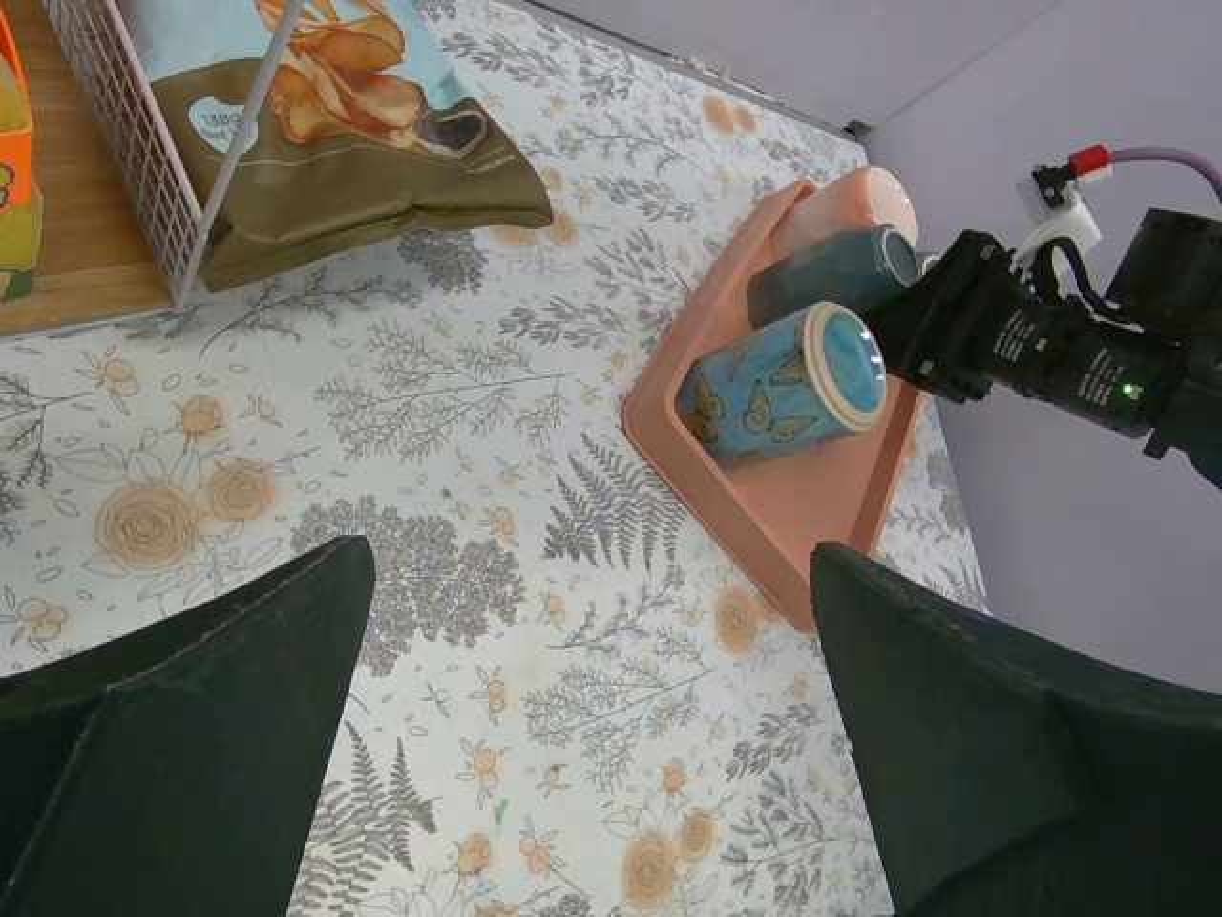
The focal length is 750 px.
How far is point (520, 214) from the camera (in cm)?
39.4
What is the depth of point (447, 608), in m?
0.40
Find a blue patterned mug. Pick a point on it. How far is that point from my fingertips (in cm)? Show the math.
Where the fingertips would meet: at (589, 556), depth ≈ 14.9 cm
Blue patterned mug: at (795, 386), depth ≈ 44.1 cm
Ahead = object depth − fingertip depth = 44.1 − 14.9 = 29.2 cm
Right of the fingertips ≈ 11.9 cm
Down from the fingertips ≈ -6.4 cm
Total distance = √(ahead² + right² + down²) = √(29.2² + 11.9² + (-6.4)²) = 32.2 cm
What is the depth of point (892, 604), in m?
0.11
